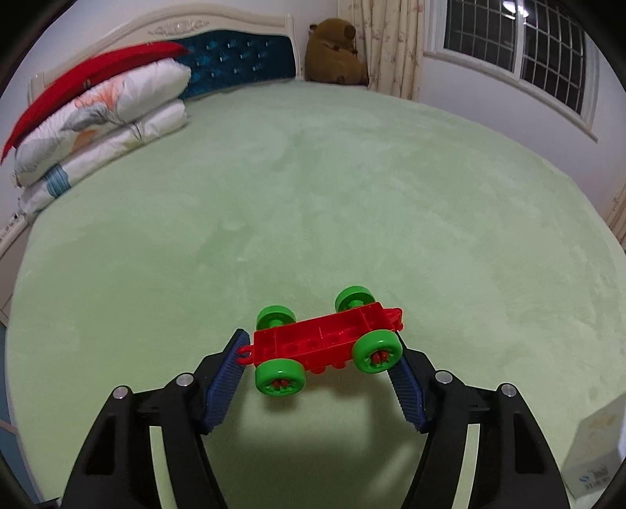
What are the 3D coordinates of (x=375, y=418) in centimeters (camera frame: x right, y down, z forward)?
(3.2, 7.9, 11.1)

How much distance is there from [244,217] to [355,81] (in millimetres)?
1948

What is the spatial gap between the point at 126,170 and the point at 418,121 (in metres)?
0.81

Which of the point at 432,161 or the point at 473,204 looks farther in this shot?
the point at 432,161

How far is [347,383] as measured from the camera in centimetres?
12.6

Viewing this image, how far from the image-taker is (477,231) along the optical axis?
224 millimetres

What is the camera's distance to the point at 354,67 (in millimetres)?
1365

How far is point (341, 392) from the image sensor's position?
0.399 feet

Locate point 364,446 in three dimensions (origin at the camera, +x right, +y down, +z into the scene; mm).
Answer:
(25, 91, 100)

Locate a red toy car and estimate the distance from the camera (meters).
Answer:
[327,339], 0.094 meters

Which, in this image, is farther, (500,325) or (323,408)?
(500,325)

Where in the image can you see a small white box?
(599, 454)

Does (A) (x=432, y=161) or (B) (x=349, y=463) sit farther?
(A) (x=432, y=161)

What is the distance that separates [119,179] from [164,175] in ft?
0.53

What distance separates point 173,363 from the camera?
0.419 feet

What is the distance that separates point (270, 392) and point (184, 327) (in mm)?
97

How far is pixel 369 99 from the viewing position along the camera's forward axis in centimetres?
85.5

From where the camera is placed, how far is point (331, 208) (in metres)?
0.24

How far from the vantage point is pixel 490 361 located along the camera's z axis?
12.7 centimetres
